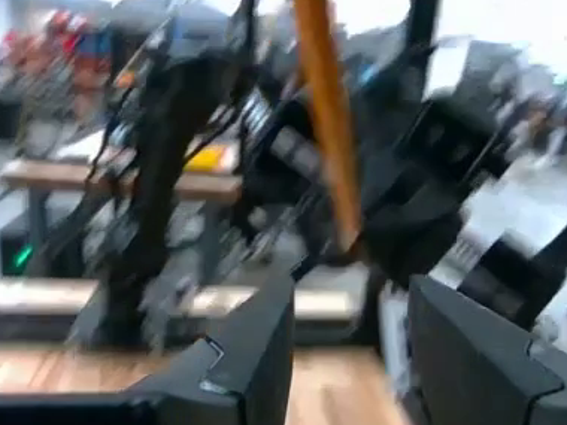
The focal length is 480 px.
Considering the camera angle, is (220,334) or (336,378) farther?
(336,378)

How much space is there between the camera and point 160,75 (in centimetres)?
56.4

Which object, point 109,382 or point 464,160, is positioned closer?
point 464,160

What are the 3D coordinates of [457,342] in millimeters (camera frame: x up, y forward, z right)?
(-21, 75, 28)

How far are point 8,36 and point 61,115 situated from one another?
911 mm

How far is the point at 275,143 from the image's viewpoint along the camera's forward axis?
11.88 inches

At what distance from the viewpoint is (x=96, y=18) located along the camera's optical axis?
522.7 centimetres

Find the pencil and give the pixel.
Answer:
(321, 94)

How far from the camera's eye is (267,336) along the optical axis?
0.248 feet

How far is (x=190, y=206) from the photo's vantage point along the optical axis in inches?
59.61

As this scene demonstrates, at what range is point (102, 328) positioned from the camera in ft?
2.224

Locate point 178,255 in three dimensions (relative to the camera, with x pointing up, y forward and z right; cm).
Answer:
(-6.1, 69.2, -14.7)

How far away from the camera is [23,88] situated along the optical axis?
17.647ft

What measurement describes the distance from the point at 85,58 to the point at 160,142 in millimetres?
5391

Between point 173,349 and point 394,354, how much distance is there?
30.7 centimetres

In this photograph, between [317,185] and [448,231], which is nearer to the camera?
[448,231]

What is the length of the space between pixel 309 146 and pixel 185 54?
30.9cm

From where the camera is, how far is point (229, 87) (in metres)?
0.529
